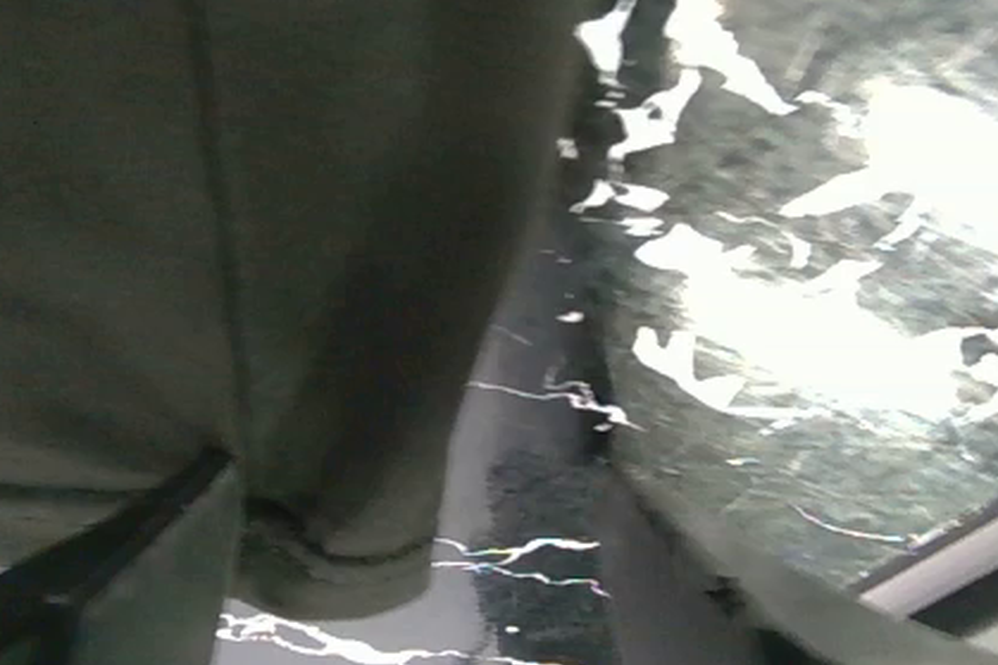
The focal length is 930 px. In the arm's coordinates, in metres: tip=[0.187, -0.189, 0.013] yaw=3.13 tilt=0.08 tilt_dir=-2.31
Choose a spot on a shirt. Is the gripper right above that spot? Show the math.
Shirt: at (339, 547)
Spot straight below the gripper: (413, 484)
Error right in the image ~ -0.012 m
Error up in the image ~ -0.007 m
Image right, in the arm's axes = (cos(yaw), sin(yaw)) = (cos(3.13), sin(3.13)) = (-1.000, 0.012)
Image up, in the arm's axes = (-sin(yaw), cos(yaw)) = (-0.012, -1.000)
Move = error right * image right + error up * image up = -0.012 * (-1.000, 0.012) + (-0.007) * (-0.012, -1.000) = (0.012, 0.007) m
New position = tip + move = (0.187, -0.189) + (0.012, 0.007) = (0.199, -0.182) m
Distance to move = sqrt(0.012**2 + 0.007**2) = 0.014 m
Lined up (within 0.02 m)? 0.014 < 0.02, so yes
